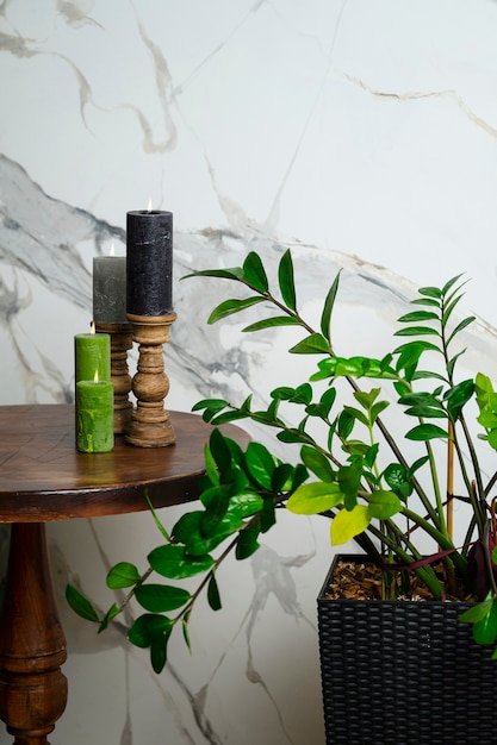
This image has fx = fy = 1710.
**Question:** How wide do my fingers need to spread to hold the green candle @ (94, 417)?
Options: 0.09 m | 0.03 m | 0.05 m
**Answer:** 0.05 m

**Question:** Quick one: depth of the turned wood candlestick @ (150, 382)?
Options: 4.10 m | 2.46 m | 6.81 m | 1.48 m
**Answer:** 2.46 m

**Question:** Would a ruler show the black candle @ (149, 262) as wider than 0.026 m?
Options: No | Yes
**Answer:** Yes

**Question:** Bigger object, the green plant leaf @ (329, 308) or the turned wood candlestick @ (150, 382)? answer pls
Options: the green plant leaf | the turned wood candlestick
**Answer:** the turned wood candlestick

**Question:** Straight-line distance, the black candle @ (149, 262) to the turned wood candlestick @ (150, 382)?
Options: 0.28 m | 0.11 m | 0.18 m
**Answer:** 0.18 m

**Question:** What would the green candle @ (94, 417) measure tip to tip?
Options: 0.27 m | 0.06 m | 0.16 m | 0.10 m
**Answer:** 0.10 m

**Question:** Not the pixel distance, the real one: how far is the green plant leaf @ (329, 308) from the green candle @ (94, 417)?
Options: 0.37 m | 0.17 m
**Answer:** 0.37 m

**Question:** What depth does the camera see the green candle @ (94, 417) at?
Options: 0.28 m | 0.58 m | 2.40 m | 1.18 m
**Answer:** 2.40 m

